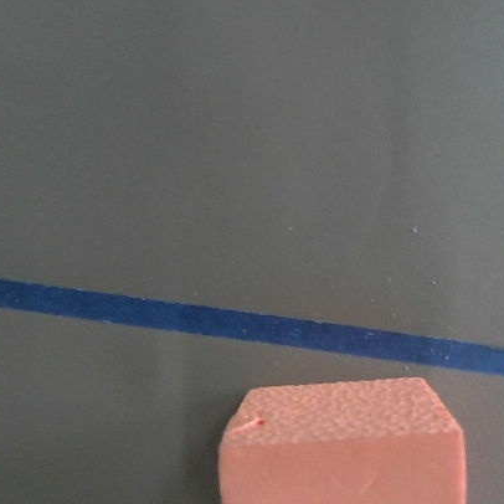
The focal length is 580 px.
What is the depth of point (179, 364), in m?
0.197
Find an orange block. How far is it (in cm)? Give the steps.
Position in the image: (380, 441)
Edge pixels: (222, 440), (463, 440)
Apparent span = 463 - 222 = 241 px
Physical span ≈ 5.8 cm
Distance from the camera = focal length * physical span / apparent span = 580 * 5.8 / 241 = 14.0 cm
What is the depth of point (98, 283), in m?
0.200
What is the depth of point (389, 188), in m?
0.201
